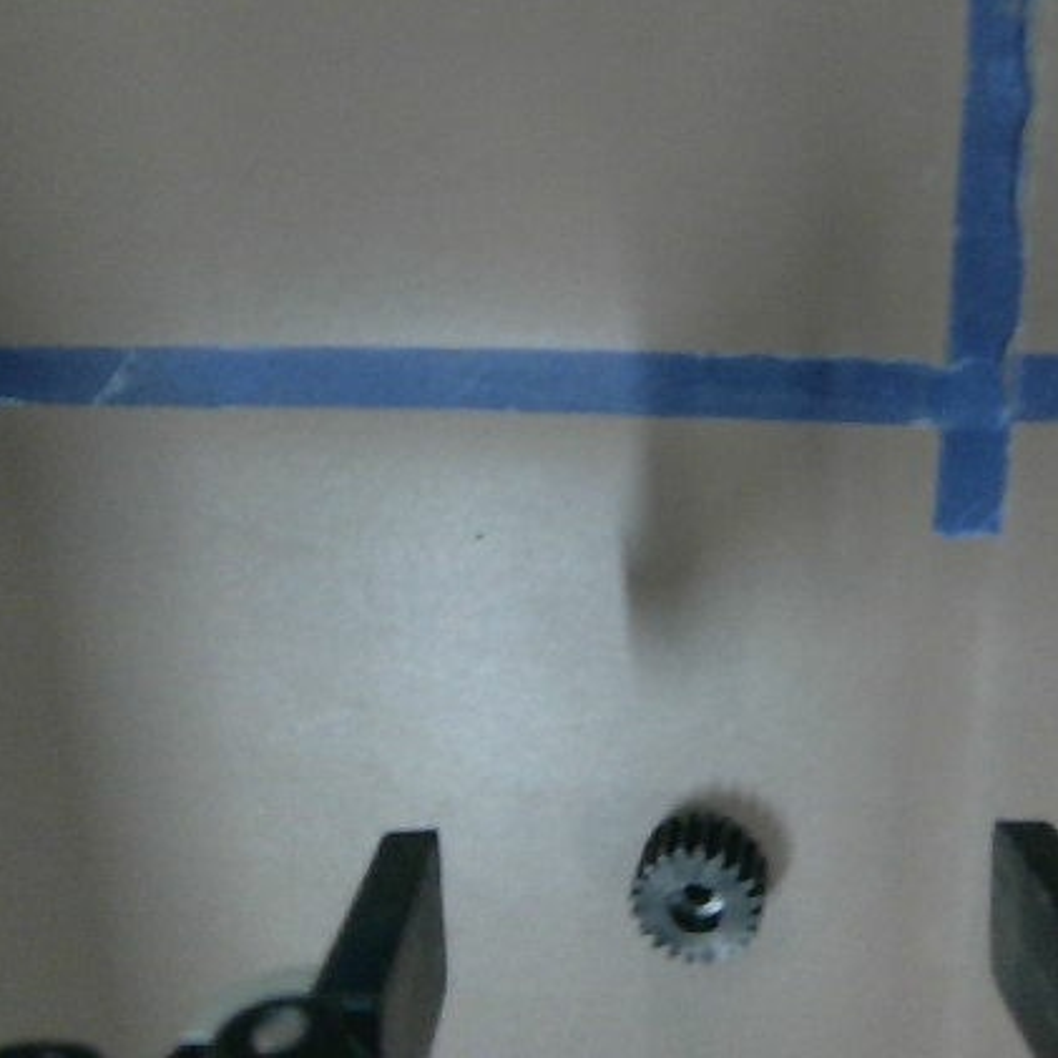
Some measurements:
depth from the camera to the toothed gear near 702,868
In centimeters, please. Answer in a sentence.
The toothed gear near 702,868 appears at a camera distance of 19.3 cm.

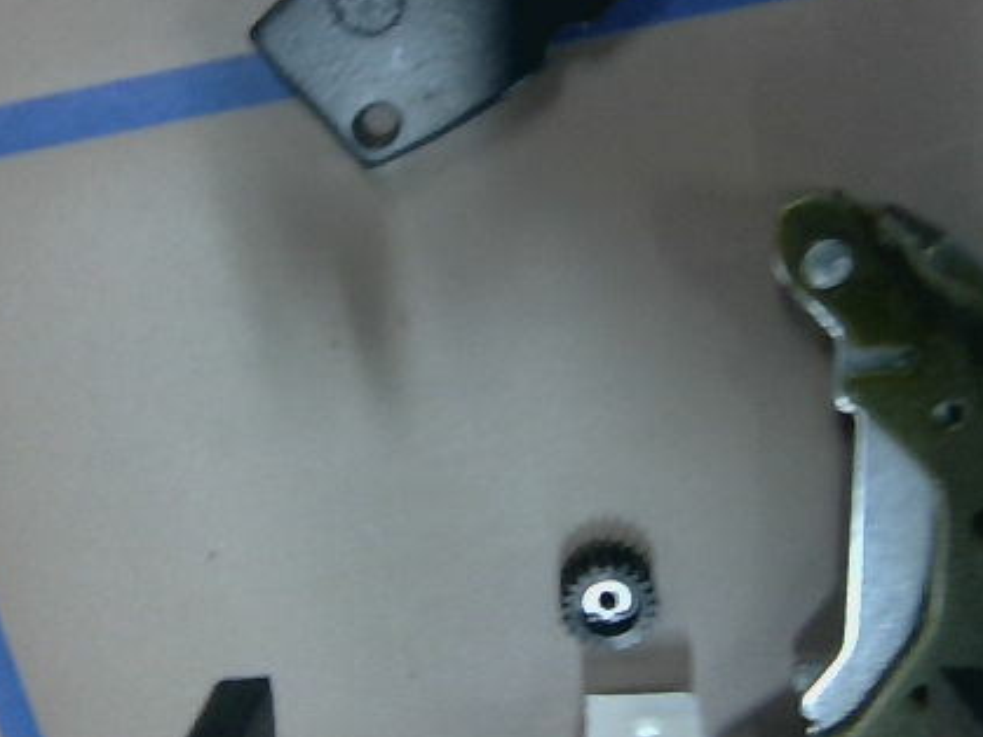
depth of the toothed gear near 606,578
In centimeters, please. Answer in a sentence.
The toothed gear near 606,578 appears at a camera distance of 23.5 cm.

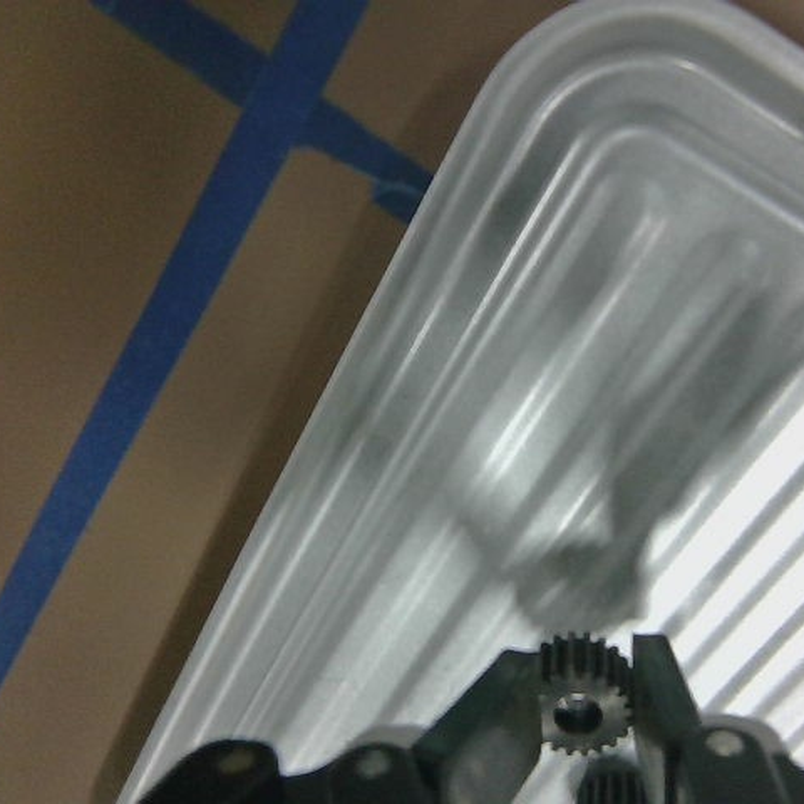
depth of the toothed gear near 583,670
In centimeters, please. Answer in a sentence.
The toothed gear near 583,670 appears at a camera distance of 14.1 cm.

